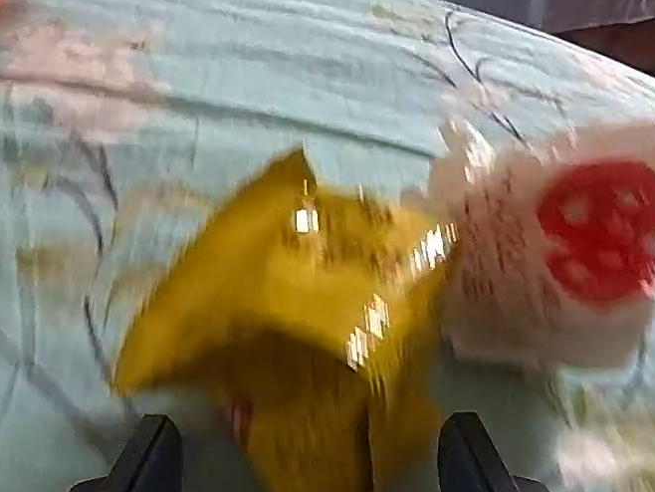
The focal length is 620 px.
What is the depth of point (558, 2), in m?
0.65
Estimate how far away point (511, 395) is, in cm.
14.8
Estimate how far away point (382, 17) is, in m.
0.25
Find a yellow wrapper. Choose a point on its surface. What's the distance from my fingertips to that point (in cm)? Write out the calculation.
Where the fingertips would meet: at (302, 432), depth ≈ 13.1 cm
Yellow wrapper: at (303, 302), depth ≈ 9.9 cm
Forward = object depth - fingertip depth = 9.9 - 13.1 = -3.2 cm
Right of the fingertips ≈ 0.0 cm
Down from the fingertips ≈ -3.0 cm
Straight-line distance = √(forward² + right² + down²) = √((-3.2)² + 0.0² + (-3.0)²) = 4.4 cm
